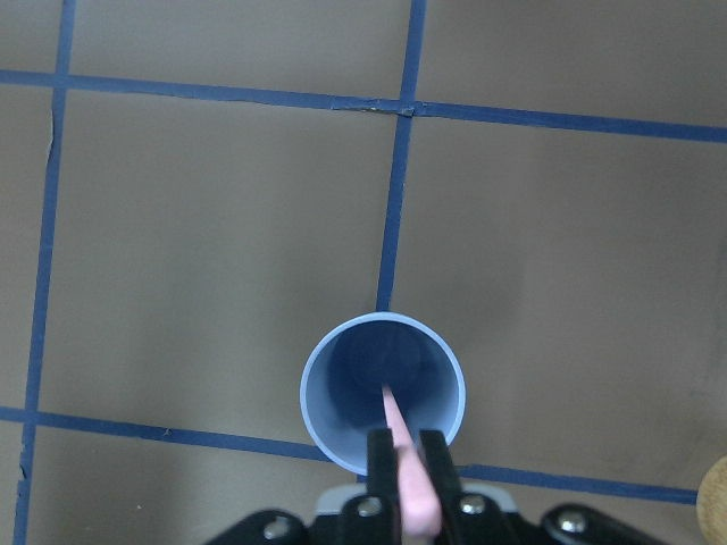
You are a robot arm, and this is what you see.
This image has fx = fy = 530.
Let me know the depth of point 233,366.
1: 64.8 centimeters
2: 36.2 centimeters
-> 2: 36.2 centimeters
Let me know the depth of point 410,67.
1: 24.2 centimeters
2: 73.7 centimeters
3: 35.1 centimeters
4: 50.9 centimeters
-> 3: 35.1 centimeters
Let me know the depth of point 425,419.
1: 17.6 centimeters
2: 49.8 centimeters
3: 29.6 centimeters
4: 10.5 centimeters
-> 3: 29.6 centimeters
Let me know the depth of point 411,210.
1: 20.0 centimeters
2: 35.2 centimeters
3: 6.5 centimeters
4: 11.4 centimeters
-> 2: 35.2 centimeters
